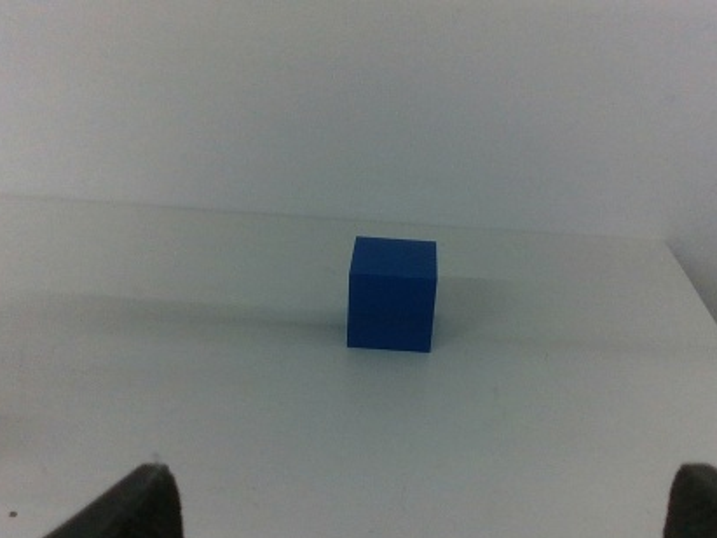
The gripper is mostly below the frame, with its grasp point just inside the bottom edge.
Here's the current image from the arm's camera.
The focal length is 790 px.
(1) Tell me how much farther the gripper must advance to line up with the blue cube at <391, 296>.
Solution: 13.1 in
